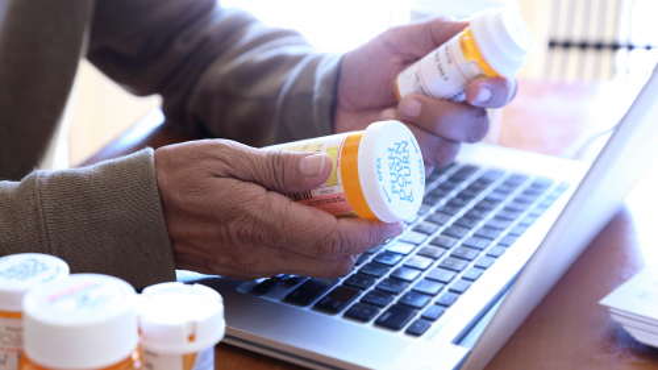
depth at the white child-proof cap at (80,323): 279 mm
depth of the orange prescription pill bottle at (367,173): 379 mm
the keyboard key at (309,291) z distance from camera: 428 mm
depth of the laptop keyboard at (428,250): 480 mm
the spot at pixel (315,312) camera depth: 410 mm
